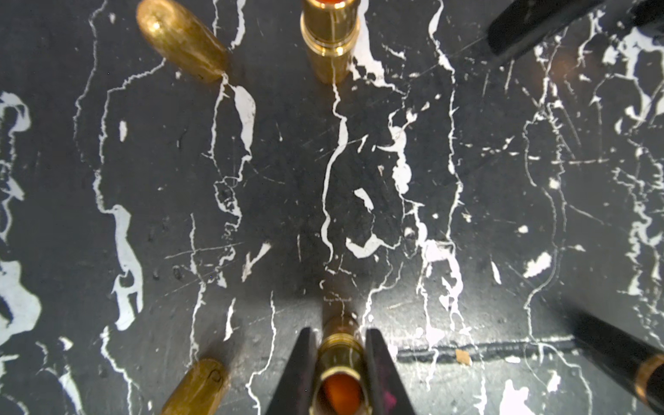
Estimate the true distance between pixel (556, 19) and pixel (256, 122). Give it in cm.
11.9 cm
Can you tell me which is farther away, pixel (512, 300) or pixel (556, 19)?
pixel (512, 300)
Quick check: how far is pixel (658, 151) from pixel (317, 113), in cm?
15.8 cm
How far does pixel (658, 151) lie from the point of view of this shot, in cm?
12.4 cm
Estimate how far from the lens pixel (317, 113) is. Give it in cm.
12.6 cm
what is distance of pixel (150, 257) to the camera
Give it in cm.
13.4 cm
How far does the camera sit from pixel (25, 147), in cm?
13.0 cm
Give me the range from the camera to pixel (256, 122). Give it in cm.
12.7 cm
